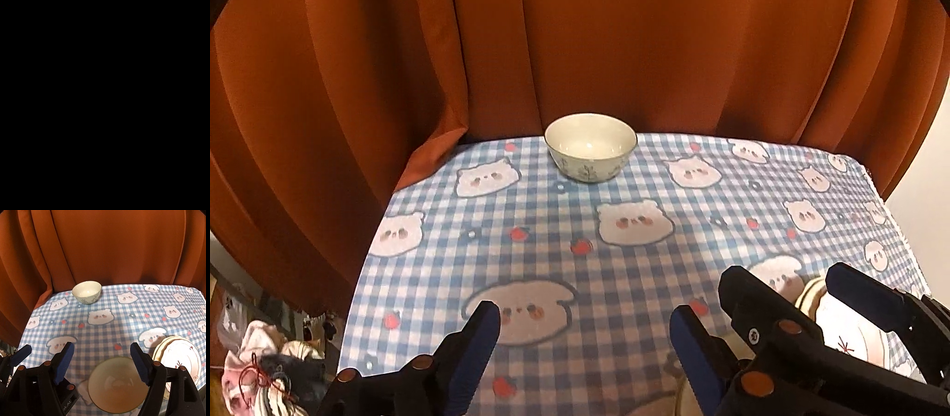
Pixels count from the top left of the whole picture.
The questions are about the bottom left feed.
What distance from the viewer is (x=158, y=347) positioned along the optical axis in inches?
9.44

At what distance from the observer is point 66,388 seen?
0.06 metres

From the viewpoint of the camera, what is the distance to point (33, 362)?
0.26 m

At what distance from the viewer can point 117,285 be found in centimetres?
50.9

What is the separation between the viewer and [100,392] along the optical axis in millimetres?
152

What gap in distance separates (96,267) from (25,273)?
0.40 m

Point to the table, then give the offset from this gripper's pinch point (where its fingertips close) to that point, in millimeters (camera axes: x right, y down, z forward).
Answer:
(134, 320), offset (118, -15, 226)

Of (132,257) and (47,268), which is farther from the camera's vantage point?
(132,257)

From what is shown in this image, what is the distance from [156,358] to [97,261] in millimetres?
444

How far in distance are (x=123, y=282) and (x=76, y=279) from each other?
0.830ft

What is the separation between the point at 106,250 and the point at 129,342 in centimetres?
38.7

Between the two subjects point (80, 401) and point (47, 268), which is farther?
point (47, 268)

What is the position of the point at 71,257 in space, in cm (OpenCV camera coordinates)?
(-14.1, -25.3, 37.2)

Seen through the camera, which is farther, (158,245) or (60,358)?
(158,245)

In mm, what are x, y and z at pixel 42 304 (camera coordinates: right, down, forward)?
(-331, -52, 457)

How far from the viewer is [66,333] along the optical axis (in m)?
0.34

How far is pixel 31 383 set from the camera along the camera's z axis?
0.179 ft

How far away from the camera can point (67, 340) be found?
0.32m
